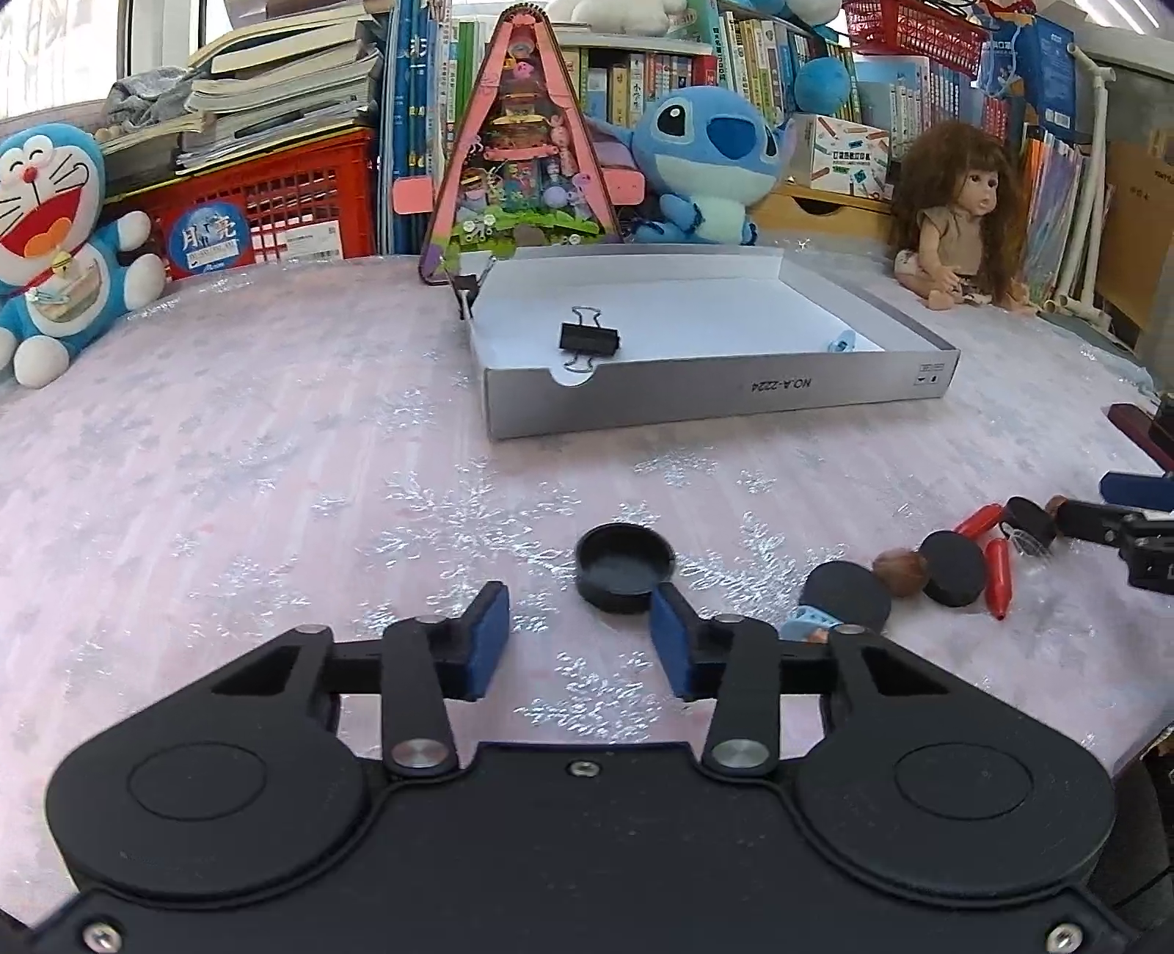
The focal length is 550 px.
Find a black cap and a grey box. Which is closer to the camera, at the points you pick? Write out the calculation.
Black cap: at (624, 566), depth ≈ 18.0 cm
Grey box: at (734, 389), depth ≈ 26.2 cm
Comparison: 18.0 < 26.2
Closer: black cap
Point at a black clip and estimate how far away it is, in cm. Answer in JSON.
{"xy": [590, 339], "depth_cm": 31.5}
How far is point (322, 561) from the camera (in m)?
0.18
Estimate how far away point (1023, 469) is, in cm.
25.3
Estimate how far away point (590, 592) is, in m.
0.17
